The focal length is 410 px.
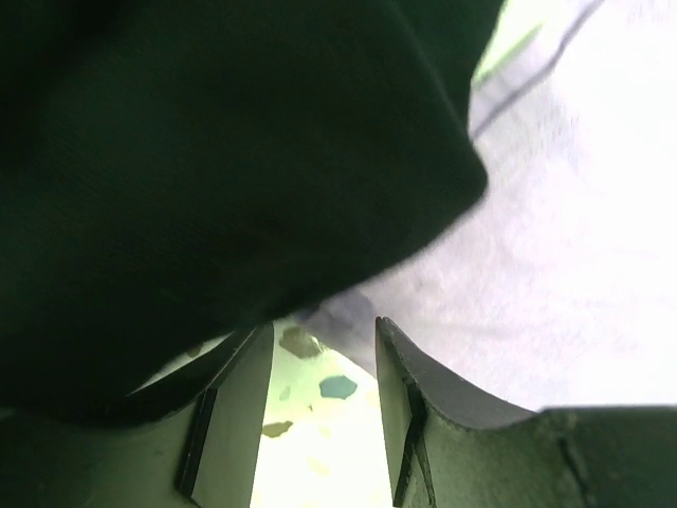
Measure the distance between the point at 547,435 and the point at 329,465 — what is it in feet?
0.556

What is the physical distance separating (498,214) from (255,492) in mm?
158

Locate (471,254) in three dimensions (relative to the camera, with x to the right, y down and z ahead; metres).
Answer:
(0.050, -0.001, 0.163)

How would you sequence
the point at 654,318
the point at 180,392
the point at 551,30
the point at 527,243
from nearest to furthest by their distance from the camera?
the point at 180,392 < the point at 551,30 < the point at 527,243 < the point at 654,318

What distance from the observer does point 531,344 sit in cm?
18.0

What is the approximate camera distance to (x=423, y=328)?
0.557 feet

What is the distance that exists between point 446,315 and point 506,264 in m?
0.032

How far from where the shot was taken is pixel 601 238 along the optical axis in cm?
17.0

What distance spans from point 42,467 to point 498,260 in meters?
0.157

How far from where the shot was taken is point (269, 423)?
171mm

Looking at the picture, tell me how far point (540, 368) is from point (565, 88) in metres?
0.118

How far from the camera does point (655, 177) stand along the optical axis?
6.54 inches

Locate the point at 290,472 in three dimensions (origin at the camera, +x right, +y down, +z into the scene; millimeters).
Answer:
(-24, 95, 180)

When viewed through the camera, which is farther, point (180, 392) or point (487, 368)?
point (487, 368)

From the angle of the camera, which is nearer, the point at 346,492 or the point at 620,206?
the point at 620,206

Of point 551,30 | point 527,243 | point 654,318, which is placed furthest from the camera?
point 654,318

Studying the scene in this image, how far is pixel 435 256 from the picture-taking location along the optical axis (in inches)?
6.35

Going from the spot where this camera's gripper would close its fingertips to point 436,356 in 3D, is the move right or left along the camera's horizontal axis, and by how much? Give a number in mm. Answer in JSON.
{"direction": "right", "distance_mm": 47}

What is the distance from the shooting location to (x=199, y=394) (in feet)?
0.261

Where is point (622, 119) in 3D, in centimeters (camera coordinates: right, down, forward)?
(10.7, -5.3, 15.7)

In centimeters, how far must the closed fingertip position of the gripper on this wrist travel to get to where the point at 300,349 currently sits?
2.2

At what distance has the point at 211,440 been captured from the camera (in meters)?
0.078

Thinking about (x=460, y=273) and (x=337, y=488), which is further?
(x=337, y=488)

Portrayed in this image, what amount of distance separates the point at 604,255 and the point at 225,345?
0.157 meters

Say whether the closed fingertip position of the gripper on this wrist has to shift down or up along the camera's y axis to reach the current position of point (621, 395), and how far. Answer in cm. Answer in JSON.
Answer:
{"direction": "down", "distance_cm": 4.2}

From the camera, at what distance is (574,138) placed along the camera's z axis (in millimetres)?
156

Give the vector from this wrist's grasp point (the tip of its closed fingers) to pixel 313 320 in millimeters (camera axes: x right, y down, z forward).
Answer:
(-4, 0, 13)
